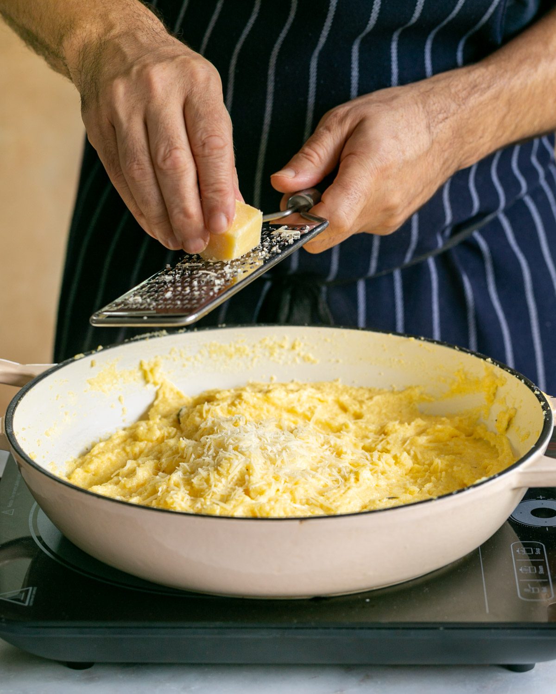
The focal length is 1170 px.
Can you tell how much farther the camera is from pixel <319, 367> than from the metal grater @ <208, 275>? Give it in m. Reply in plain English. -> Behind the metal grater @ <208, 275>, at a greater camera distance, sits pixel <319, 367>, by 0.165 m.
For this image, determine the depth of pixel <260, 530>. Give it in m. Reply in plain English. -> Along the camera's viewing axis, pixel <260, 530> is 0.560 m out.
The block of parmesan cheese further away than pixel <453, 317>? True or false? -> False.
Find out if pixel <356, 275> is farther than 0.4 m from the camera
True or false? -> True.
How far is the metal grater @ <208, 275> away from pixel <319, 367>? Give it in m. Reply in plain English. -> The estimated distance from pixel <319, 367> to the metal grater @ <208, 275> is 0.188 m.
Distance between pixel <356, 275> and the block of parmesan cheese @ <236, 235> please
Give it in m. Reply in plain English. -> The distance from pixel <356, 275> to the block of parmesan cheese @ <236, 235> is 0.277 m.
